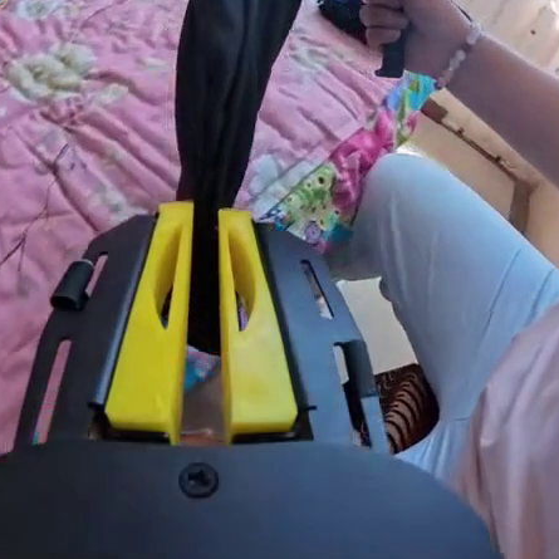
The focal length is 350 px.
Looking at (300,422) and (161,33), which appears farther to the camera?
(161,33)

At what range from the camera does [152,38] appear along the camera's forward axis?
57.9cm

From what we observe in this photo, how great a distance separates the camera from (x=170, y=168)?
1.484 ft

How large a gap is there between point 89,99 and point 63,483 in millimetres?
602

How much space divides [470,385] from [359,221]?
1.108ft

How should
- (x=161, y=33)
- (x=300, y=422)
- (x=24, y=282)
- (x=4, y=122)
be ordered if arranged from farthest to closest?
(x=161, y=33)
(x=4, y=122)
(x=24, y=282)
(x=300, y=422)

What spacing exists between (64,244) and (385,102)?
649 mm

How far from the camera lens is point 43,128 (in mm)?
431

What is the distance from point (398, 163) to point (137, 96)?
0.465 metres

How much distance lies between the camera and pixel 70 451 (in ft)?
0.166

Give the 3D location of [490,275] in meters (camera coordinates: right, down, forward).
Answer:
(0.270, 0.006, 0.420)

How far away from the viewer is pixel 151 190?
17.11 inches

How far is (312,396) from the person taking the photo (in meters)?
0.073

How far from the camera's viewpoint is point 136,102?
1.600 ft

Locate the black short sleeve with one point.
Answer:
(229, 67)

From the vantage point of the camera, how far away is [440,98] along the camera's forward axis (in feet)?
5.627

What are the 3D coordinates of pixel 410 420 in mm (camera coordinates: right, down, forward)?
(179, 193, 459)

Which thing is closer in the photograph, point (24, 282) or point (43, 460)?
point (43, 460)
